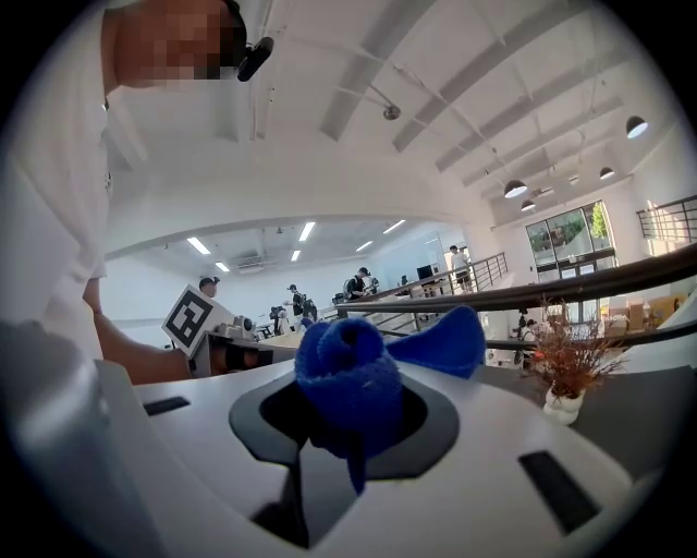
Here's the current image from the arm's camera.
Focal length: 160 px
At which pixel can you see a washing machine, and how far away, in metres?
There isn't a washing machine in this view.
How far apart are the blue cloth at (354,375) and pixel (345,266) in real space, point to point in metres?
6.85 m
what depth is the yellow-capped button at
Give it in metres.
I don't see the yellow-capped button anywhere in the frame.
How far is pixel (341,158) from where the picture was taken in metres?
2.34 m
